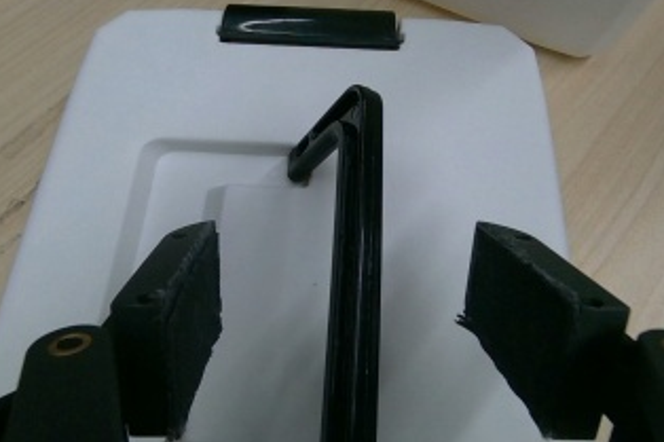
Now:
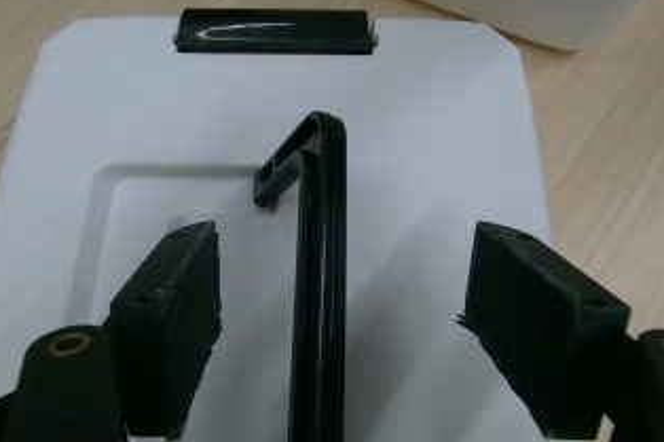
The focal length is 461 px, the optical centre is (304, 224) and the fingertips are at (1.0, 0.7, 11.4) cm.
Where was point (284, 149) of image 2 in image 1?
[321, 123]
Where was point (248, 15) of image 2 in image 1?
[286, 12]
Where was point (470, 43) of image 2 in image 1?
[489, 44]
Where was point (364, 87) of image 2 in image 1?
[392, 80]
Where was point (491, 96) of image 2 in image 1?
[508, 91]
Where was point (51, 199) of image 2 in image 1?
[100, 169]
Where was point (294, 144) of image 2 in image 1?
[334, 116]
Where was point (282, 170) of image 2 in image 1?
[319, 142]
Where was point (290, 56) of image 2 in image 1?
[324, 49]
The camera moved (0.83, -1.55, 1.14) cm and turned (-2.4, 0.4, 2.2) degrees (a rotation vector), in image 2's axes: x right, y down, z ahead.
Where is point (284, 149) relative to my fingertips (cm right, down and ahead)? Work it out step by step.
In image 1: (321, 123)
Lens distortion: small
With the camera's turn undone = (321, 123) rotated by (2.4, -0.4, -2.2) degrees = (314, 102)
Shift in y = 102 − 149 = -47 px
Pixels from centre = 102 − 224 = -122 px
Depth = (focal length × move down − pixels from centre × move ahead) / shift = (461 × (-1.55) − (-122) × 1.14) / (-47) = (-714.55 − (-139.08)) / (-47) = -575.47 / (-47) = 12.2 cm
Right of the camera = (x − centre x) × depth / focal length = (284 − 304) × 12.2 / 461 = -0.5 cm
Down from the camera = (y − centre y) × depth / focal length = (149 − 224) × 12.2 / 461 = -2.0 cm
From the fingertips = (right, down, depth) − fingertips = (-0.5, -2.0, 12.2) − (1.0, 0.7, 11.4) = (-1.5, -2.7, 0.8) cm
Is that point where the fingertips would close? no
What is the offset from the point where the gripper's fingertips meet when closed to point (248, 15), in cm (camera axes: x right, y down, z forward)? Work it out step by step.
In image 1: (286, 12)
Lens distortion: small
With the camera's turn undone = (286, 12) rotated by (2.4, -0.4, -2.2) degrees = (274, -11)
Shift in x = 274 − 248 = 26 px
Pixels from centre = 274 − 304 = -30 px
Depth = (focal length × move right − pixels from centre × move ahead) / shift = (461 × 0.83 − (-30) × 1.14) / 26 = (382.63 − (-34.2)) / 26 = 416.83 / 26 = 16.0 cm
Right of the camera = (x − centre x) × depth / focal length = (248 − 304) × 16.0 / 461 = -1.9 cm
Down from the camera = (y − centre y) × depth / focal length = (15 − 224) × 16.0 / 461 = -7.3 cm
From the fingertips = (right, down, depth) − fingertips = (-1.9, -7.3, 16.0) − (1.0, 0.7, 11.4) = (-2.9, -8.0, 4.6) cm
Is that point where the fingertips would close? no
